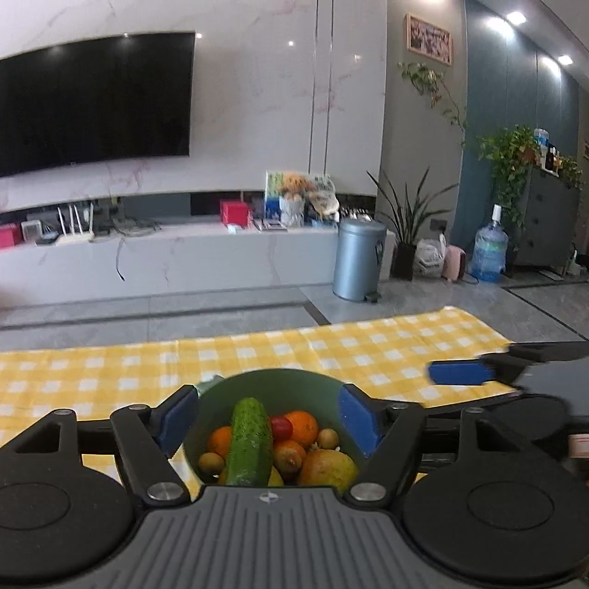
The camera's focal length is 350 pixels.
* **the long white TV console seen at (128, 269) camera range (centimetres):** 158.6
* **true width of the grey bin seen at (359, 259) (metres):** 0.227
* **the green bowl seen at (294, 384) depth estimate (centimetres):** 38.6
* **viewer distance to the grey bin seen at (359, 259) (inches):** 65.4
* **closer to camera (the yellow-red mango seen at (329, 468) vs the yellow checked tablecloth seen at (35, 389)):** yellow-red mango
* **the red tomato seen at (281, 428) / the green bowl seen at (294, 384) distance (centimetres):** 6.3
